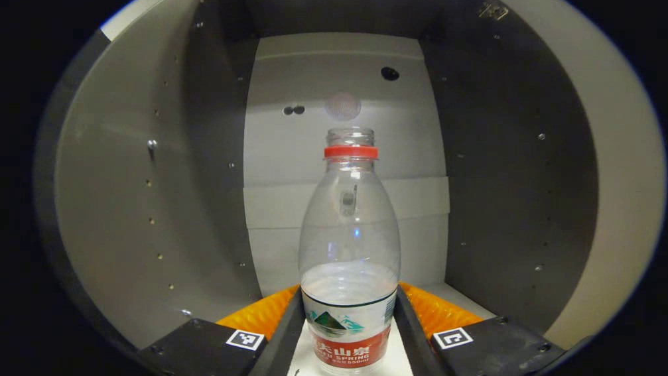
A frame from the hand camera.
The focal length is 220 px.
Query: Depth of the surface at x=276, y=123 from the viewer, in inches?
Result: 13.2 in
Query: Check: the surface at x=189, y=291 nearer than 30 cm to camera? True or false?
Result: True
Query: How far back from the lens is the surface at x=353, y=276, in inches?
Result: 3.9 in
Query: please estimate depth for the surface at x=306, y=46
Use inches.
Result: 13.5 in
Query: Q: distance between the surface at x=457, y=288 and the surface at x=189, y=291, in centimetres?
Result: 40.6 cm
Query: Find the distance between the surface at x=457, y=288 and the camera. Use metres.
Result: 0.299 m
